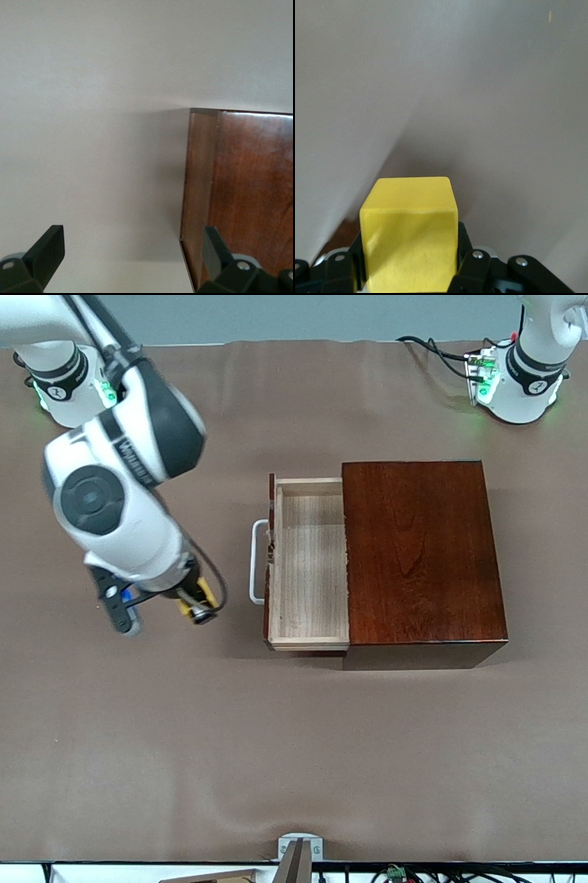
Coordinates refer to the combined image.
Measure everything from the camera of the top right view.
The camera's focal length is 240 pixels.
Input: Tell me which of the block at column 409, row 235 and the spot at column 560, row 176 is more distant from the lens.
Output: Probably the spot at column 560, row 176.
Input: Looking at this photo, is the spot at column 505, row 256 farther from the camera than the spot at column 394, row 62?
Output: Yes.
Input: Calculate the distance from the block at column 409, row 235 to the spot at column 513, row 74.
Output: Looks like 0.317m.
